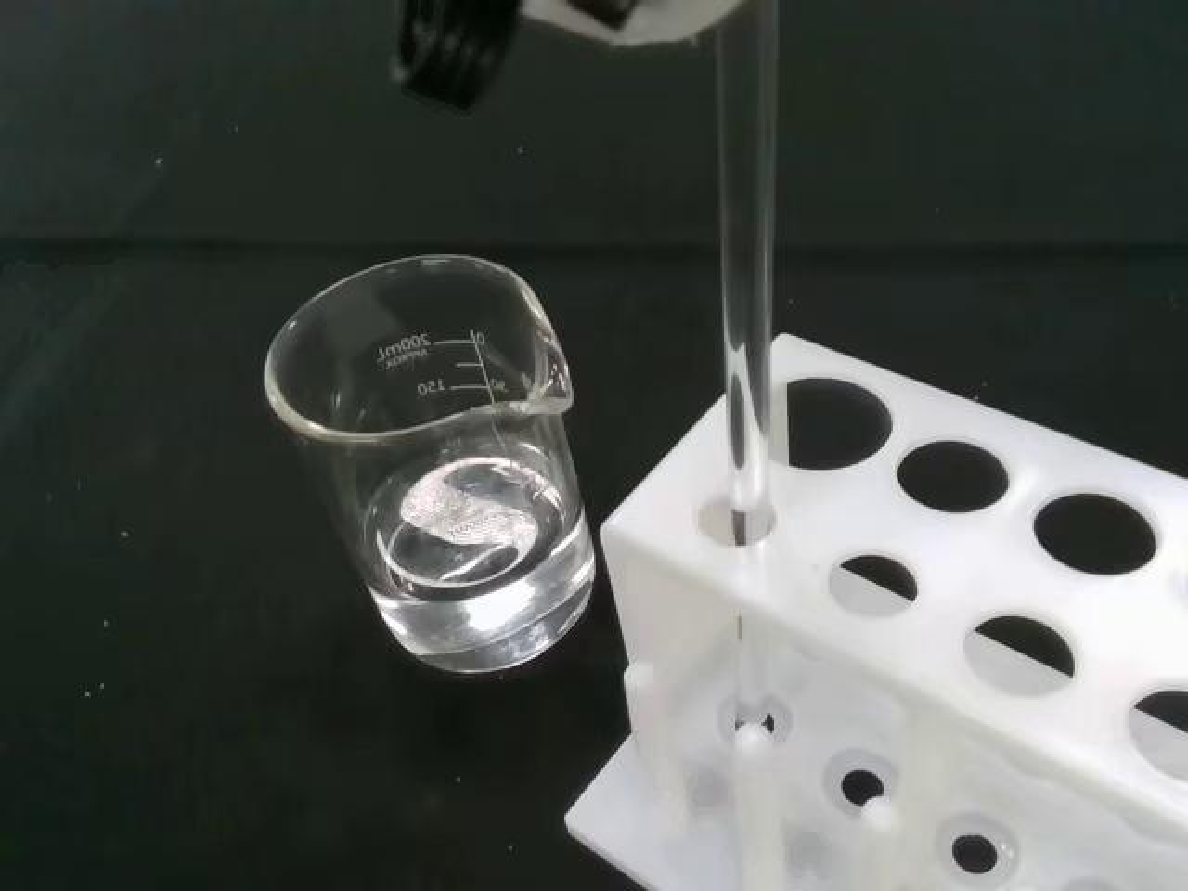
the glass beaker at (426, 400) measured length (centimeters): 11.4
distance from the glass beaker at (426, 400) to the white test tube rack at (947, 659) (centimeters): 17.2
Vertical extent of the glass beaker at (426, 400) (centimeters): 9.9
